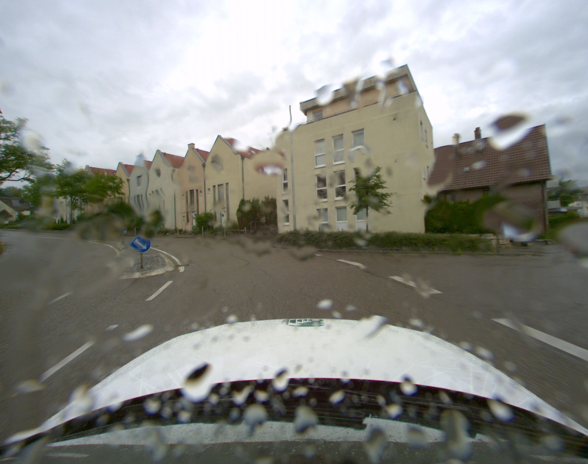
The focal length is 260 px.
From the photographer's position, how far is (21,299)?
20.7ft

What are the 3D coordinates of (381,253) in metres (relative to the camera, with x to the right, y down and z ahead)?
(3.81, 0.94, 11.30)

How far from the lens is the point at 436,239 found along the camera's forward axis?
11827 millimetres

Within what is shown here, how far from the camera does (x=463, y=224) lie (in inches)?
617

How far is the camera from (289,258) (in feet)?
33.6

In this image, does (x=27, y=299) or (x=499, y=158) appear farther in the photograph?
(x=499, y=158)

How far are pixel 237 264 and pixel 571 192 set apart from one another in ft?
263

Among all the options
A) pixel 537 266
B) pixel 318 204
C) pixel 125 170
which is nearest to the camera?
pixel 537 266

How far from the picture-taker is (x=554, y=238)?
20.9 meters

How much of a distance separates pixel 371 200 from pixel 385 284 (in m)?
8.64

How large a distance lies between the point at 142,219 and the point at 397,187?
3017 cm

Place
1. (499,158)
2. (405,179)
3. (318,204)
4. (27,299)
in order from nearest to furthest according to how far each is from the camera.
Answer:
(27,299) → (405,179) → (318,204) → (499,158)

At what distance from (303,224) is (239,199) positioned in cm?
825

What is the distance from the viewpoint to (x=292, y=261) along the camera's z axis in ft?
31.4

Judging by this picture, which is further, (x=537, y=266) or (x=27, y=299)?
(x=537, y=266)

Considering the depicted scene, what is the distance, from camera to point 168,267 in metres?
9.20

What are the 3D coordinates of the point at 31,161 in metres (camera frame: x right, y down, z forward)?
(-25.84, -6.88, 25.60)

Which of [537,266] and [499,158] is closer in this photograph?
[537,266]

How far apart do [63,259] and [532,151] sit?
3610cm

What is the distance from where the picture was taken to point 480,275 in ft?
21.2

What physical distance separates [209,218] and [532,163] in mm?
31518

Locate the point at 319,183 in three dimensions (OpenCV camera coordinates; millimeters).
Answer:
(2378, -4425, 23826)

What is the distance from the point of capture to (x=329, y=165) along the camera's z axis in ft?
66.2
